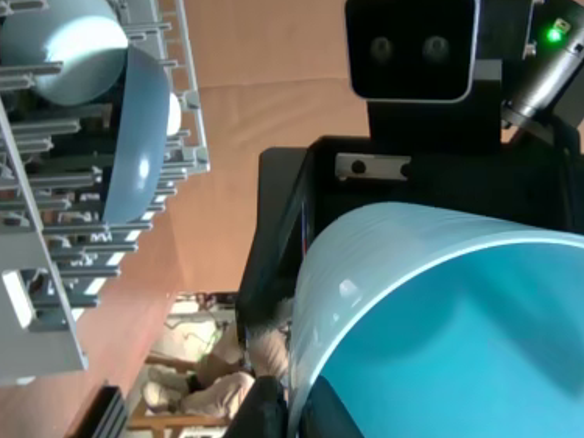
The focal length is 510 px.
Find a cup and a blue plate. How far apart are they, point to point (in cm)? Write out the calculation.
Cup: pixel (522, 360), depth: about 12.8 cm
Blue plate: pixel (140, 133), depth: about 48.2 cm
Difference in the image plane: about 23.5 cm
Depth difference = 48.2 - 12.8 = 35.4 cm
Straight-line distance = sqrt(difference in the image plane^2 + depth difference^2) = sqrt(23.5^2 + 35.4^2) = 42.5 cm
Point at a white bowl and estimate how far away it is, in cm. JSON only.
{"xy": [63, 39], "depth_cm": 44.6}
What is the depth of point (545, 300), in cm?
11.7
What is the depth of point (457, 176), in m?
0.186
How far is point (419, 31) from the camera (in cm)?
16.2
